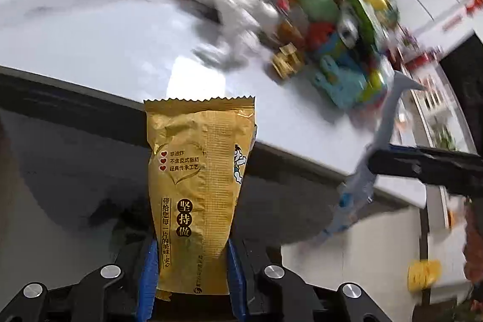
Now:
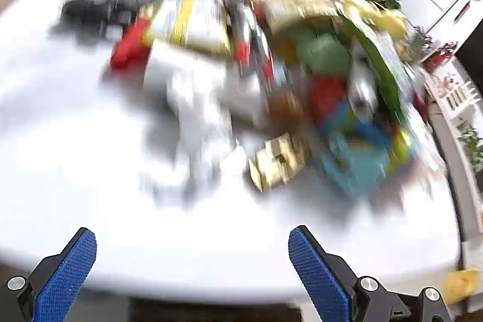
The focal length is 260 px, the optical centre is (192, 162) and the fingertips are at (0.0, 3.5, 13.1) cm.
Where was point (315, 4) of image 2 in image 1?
out of view
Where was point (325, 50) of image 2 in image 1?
[320, 3]
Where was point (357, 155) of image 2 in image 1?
[343, 72]
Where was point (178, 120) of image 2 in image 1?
[220, 19]
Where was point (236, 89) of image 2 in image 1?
[262, 10]
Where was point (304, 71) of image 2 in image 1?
[304, 15]
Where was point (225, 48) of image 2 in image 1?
out of view
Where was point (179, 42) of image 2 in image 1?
out of view
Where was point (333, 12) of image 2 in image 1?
out of view
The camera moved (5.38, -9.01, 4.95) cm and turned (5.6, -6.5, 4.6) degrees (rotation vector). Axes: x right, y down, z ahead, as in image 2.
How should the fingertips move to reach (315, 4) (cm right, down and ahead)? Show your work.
Match in image 1: out of view, so can't triangulate
Estimated depth ≈ 22.5 cm
Right of the camera ≈ 13.6 cm
Down from the camera ≈ -17.5 cm
Offset = (right, down, depth) - fingertips = (13.6, -17.5, 22.5) - (0.0, 3.5, 13.1) = (13.6, -21.0, 9.4) cm
Between the fingers? no
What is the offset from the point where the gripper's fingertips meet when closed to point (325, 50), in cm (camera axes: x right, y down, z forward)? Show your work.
Match in image 1: (320, 3)
Lens distortion: too large to triangulate
Estimated depth ≈ 21.9 cm
Right of the camera ≈ 13.3 cm
Down from the camera ≈ -11.2 cm
Offset = (right, down, depth) - fingertips = (13.3, -11.2, 21.9) - (0.0, 3.5, 13.1) = (13.3, -14.7, 8.8) cm
Between the fingers? no
